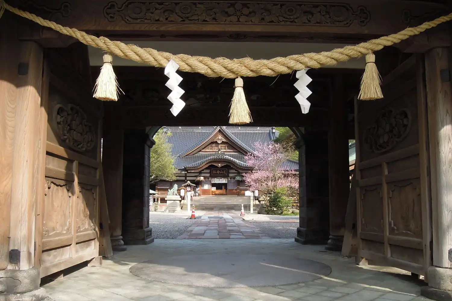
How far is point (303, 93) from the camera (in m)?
3.18
